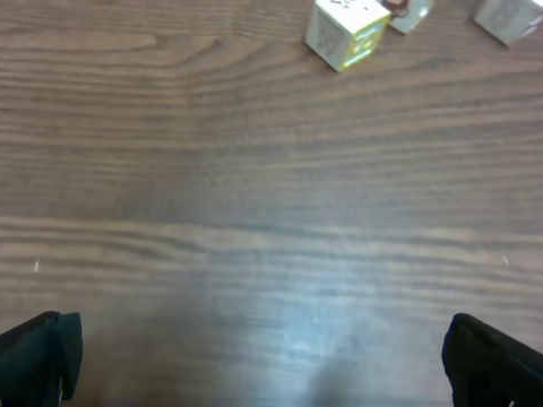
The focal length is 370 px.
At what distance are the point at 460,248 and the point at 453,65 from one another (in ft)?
0.41

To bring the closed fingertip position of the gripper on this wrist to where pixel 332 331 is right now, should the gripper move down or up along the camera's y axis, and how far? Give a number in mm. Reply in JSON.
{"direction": "down", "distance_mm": 20}

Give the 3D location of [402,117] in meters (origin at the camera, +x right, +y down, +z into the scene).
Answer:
(0.074, -0.049, 0.213)

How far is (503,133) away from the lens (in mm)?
216

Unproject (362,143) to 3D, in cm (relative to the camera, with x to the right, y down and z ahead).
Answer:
(4.9, -3.3, 20.2)

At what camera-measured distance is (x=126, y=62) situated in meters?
0.21

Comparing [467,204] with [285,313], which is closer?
[285,313]

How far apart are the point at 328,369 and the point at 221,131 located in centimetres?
12.5

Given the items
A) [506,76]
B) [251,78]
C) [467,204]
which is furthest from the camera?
[506,76]

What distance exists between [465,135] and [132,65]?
194mm

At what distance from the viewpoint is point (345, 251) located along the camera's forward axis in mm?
173

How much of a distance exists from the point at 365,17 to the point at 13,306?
0.22m

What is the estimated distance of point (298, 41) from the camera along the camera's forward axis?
0.23 m

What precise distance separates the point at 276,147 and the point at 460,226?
0.328 ft

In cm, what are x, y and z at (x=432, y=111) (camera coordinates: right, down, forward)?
(9.3, -5.3, 21.7)

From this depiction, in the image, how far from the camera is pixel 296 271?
16.6 centimetres

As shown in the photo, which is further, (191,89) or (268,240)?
(191,89)

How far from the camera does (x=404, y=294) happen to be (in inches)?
6.59

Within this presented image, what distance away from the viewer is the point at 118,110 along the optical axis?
19.3 centimetres

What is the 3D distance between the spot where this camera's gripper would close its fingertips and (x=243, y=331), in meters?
0.06

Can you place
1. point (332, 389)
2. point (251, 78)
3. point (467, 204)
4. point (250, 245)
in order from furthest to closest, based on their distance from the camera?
1. point (251, 78)
2. point (467, 204)
3. point (250, 245)
4. point (332, 389)

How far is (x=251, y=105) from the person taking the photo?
0.20 metres

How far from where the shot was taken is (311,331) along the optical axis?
15.5 cm

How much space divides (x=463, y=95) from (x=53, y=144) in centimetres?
23.2

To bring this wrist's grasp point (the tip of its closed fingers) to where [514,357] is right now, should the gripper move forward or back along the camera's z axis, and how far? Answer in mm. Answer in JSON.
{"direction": "back", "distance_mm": 22}

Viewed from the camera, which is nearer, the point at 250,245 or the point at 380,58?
the point at 250,245

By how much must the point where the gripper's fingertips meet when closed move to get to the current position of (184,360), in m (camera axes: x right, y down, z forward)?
(-0.028, 0.029, 0.050)
